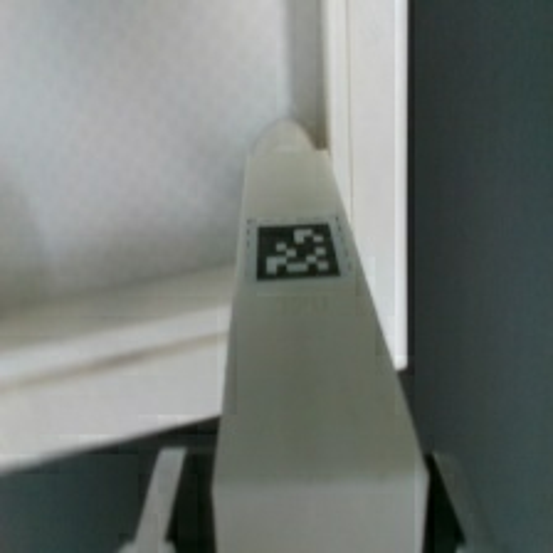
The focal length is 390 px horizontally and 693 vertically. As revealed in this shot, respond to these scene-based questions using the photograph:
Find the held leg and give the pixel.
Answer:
(309,371)

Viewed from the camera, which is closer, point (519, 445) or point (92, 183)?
point (92, 183)

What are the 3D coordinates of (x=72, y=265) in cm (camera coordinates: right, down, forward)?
(-10.3, -0.2, 19.4)

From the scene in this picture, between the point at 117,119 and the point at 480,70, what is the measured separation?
16.5cm

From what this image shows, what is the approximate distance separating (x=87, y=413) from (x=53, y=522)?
0.086 meters

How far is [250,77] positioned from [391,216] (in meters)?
0.071

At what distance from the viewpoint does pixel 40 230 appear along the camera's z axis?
190mm

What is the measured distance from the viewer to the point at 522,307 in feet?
0.670

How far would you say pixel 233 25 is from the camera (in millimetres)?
170

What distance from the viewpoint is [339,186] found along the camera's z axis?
0.161 m

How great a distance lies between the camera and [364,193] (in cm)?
16.0

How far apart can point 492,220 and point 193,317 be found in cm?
14.7

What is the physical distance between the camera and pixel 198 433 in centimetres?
21.3

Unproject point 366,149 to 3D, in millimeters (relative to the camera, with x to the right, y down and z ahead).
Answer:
(34, -28, 155)

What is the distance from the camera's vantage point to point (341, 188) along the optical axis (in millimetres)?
161

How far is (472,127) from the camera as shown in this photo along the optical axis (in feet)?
0.598

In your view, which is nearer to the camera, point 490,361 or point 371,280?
point 371,280

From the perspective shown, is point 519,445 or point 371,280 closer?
point 371,280
